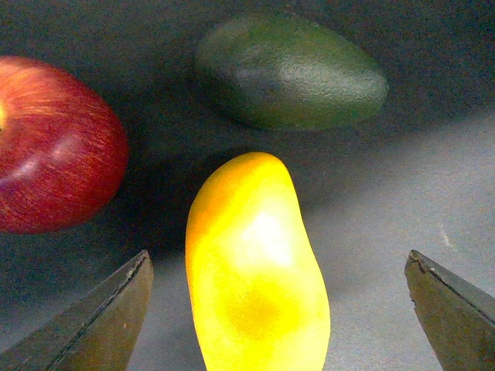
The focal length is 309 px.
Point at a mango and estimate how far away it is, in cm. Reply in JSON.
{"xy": [255, 270], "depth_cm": 12.2}
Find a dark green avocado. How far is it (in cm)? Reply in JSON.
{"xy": [294, 70], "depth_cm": 13.6}
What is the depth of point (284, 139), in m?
0.18
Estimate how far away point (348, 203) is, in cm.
17.7
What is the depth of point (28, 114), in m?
0.11
